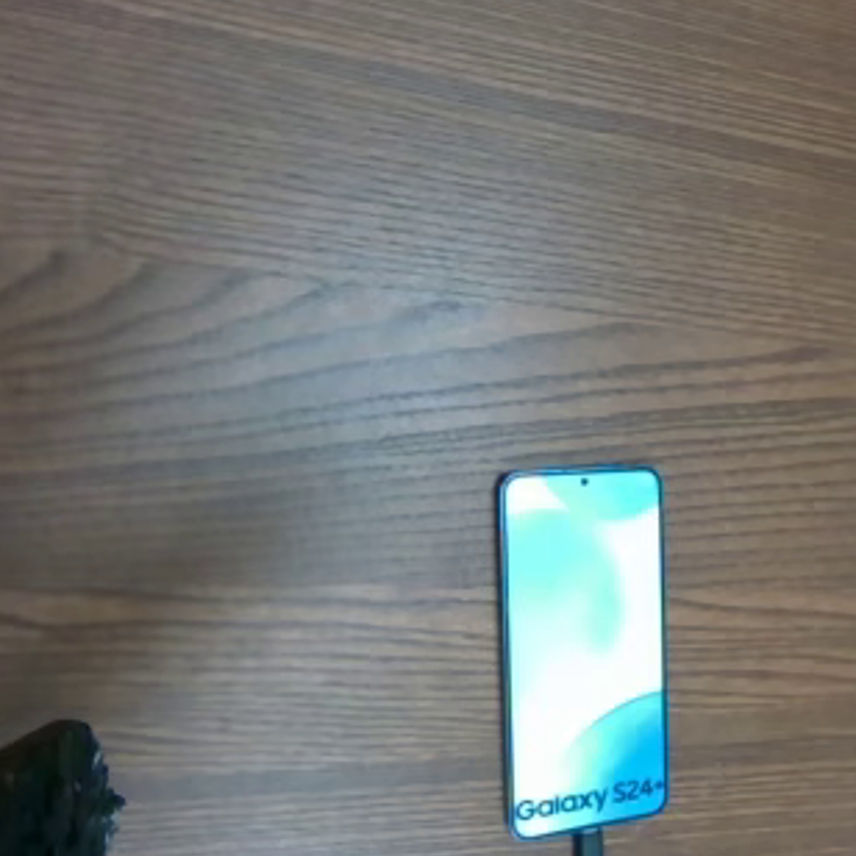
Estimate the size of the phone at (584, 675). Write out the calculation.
Actual span ≈ 15.8 cm
Endpoints: (579, 467), (589, 826)
Span in the image = sqrt((589 - 579)^2 + (826 - 467)^2) = 359 px
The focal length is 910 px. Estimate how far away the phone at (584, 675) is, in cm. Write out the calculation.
Depth = focal length * actual span / span in the image = 910 * 15.8 / 359 = 40.1 cm
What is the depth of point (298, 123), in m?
0.353
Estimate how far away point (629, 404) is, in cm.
40.8
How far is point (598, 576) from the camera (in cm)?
39.4
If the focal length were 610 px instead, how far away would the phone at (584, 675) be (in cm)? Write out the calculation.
Depth = focal length * actual span / span in the image = 610 * 15.8 / 359 = 26.8 cm
